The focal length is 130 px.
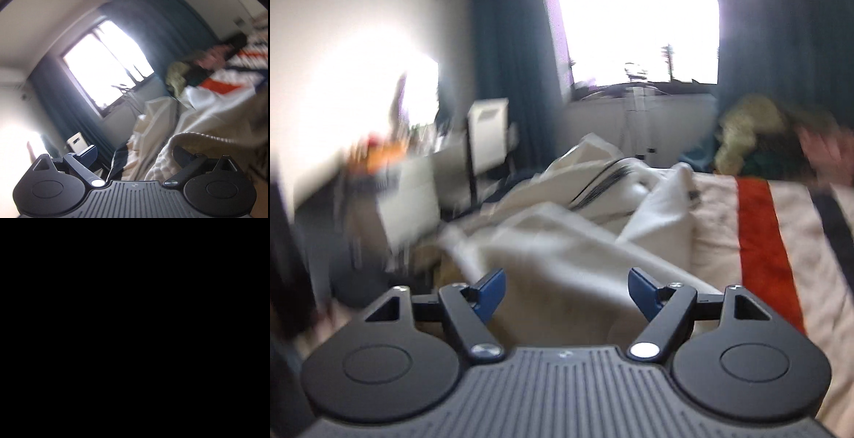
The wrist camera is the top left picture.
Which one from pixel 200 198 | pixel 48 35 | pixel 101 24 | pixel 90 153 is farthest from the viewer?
pixel 101 24

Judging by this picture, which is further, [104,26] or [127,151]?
[104,26]

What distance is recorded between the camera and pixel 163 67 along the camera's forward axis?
154.2 cm

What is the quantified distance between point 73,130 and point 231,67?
2046 mm

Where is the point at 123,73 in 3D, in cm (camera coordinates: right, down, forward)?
(-16.7, -64.3, 181.3)

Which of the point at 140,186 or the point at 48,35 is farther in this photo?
the point at 48,35

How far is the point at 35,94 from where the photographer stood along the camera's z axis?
1.679m

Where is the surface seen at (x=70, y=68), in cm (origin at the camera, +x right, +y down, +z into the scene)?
(-112.5, -82.5, 182.7)

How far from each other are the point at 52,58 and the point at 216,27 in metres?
2.771

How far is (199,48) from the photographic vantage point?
1.438 m

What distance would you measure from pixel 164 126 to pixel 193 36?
5.830 ft

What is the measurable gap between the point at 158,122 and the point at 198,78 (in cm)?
107.9

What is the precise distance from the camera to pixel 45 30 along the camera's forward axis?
45.37 inches

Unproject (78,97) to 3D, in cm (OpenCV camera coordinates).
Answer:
(-85.4, -26.4, 169.5)

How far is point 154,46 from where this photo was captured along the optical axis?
1.505m

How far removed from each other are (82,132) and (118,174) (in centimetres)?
153.2

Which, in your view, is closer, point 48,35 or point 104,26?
point 48,35

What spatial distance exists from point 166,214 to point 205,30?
2175mm

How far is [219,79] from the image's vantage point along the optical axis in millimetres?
549

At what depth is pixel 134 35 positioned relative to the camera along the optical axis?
1492 millimetres

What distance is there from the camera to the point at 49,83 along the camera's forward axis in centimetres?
169.6

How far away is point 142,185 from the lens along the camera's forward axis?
2.23 inches

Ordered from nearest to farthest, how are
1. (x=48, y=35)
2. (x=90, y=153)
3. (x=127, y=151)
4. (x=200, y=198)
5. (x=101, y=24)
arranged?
(x=200, y=198) → (x=90, y=153) → (x=127, y=151) → (x=48, y=35) → (x=101, y=24)
